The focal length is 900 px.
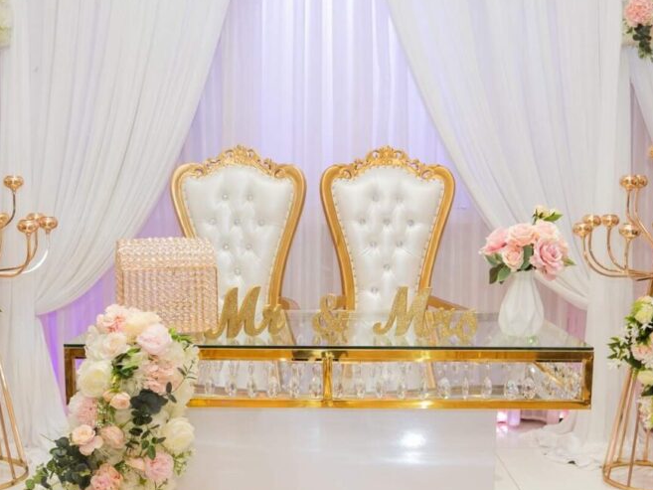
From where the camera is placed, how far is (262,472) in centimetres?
294

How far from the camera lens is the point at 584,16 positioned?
4.74 metres

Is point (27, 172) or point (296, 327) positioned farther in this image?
point (27, 172)

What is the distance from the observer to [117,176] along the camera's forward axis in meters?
4.66

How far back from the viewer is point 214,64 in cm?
494

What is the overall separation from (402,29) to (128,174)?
5.28ft

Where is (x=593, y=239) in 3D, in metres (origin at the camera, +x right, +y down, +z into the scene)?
(1.41, -0.02, 4.87)

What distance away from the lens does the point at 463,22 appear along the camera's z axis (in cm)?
477

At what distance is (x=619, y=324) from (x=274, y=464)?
2.43 meters

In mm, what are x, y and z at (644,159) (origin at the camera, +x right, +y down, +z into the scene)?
(1731, -460, 5076)

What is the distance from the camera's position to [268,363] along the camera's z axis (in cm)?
278

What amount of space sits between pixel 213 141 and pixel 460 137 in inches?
52.9

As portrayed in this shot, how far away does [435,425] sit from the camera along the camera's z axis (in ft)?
9.63

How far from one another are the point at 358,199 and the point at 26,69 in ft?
6.00

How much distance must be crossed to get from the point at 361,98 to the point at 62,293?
193 centimetres

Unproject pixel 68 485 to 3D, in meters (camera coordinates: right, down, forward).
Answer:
(-0.75, 0.70, 2.52)

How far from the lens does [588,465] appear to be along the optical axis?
450 cm

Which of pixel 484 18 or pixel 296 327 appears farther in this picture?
pixel 484 18

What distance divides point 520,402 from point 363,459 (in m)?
0.54

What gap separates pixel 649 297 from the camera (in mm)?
4095

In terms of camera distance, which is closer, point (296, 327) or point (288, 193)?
point (296, 327)
